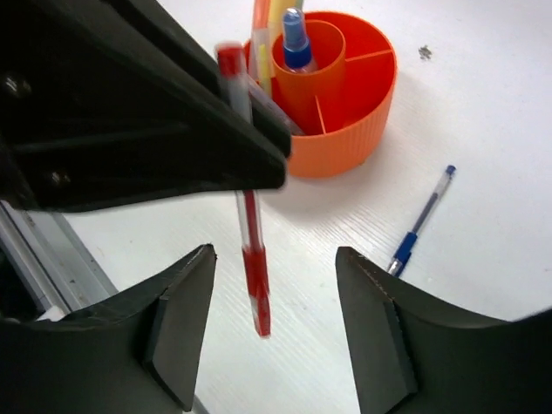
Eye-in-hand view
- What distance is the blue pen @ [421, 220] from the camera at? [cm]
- Maybe 32.4 cm.
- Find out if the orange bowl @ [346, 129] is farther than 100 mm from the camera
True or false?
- true
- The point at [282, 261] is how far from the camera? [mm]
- 333 mm or so.
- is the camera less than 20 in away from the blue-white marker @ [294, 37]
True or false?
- true
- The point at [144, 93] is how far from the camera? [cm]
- The camera is 9.2 cm from the point at [144, 93].
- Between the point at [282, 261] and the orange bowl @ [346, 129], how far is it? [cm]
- Approximately 13.9 cm.
